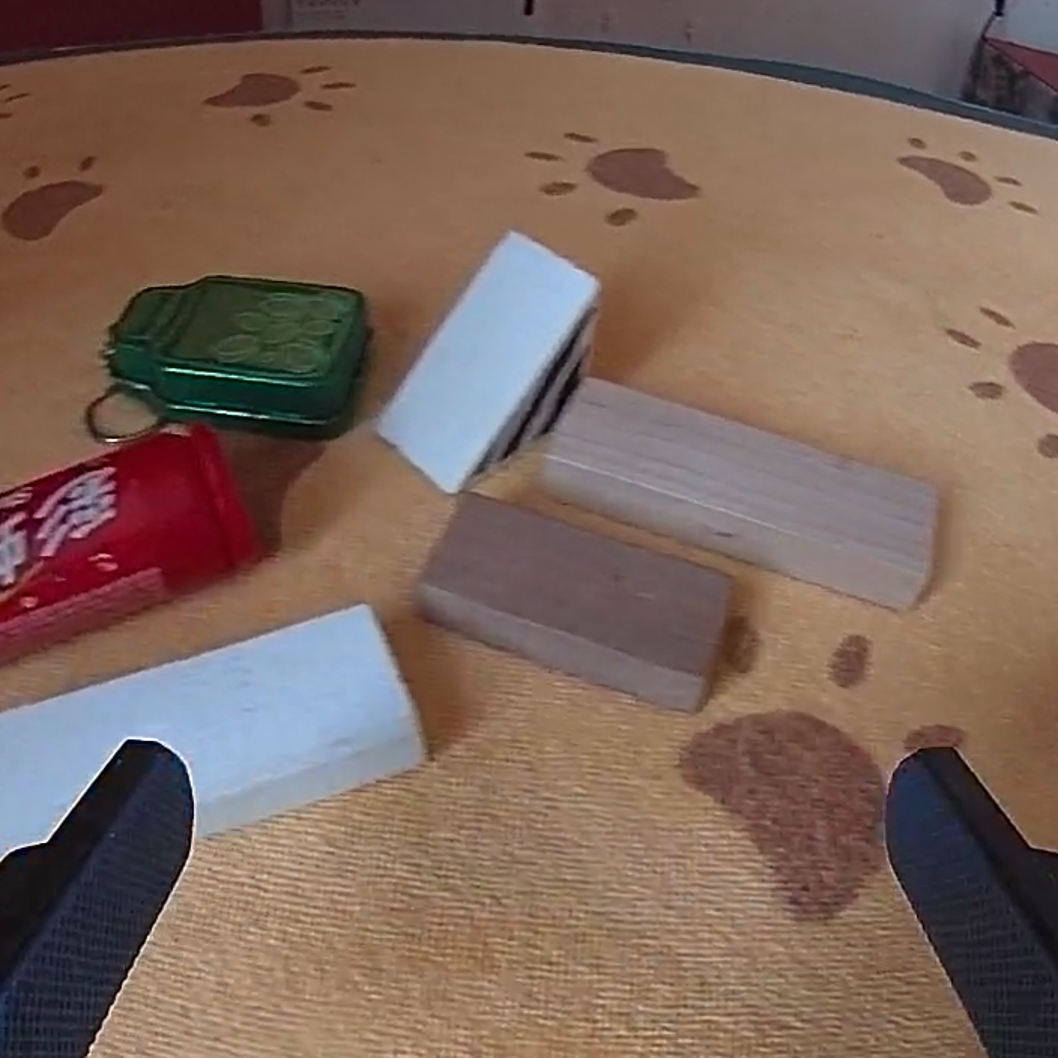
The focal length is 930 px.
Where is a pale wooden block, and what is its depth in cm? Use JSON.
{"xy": [744, 493], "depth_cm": 20.0}
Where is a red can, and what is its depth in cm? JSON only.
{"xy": [136, 526], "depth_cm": 16.8}
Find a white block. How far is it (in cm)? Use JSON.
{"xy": [293, 717], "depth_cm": 15.4}
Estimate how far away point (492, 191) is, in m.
0.31
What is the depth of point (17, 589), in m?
0.16
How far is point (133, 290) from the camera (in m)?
0.26
